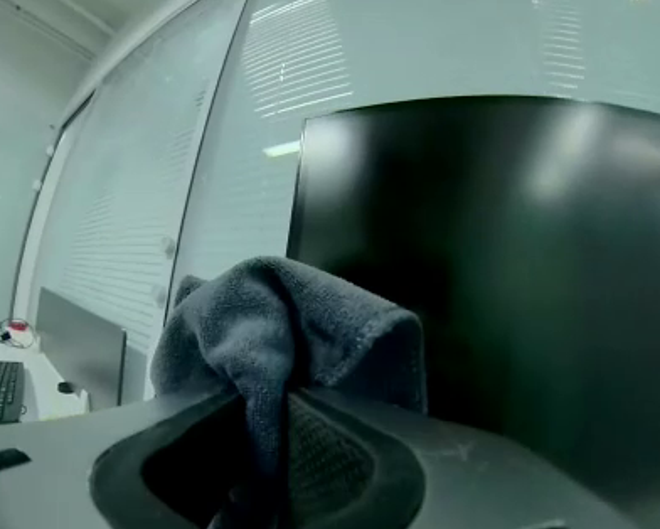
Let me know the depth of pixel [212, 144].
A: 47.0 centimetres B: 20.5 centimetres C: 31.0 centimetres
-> A
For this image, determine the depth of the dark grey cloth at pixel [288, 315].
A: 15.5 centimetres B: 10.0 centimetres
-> B
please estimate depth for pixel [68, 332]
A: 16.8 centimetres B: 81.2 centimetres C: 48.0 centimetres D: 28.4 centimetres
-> C
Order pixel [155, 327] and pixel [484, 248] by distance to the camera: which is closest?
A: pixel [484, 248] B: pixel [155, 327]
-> A
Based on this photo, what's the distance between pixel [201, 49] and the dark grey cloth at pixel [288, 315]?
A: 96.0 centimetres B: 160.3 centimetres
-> A
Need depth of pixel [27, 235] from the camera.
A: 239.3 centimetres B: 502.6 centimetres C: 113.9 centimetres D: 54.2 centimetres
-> C
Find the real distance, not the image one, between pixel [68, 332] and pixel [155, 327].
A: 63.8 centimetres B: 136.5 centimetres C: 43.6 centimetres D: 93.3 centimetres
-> C
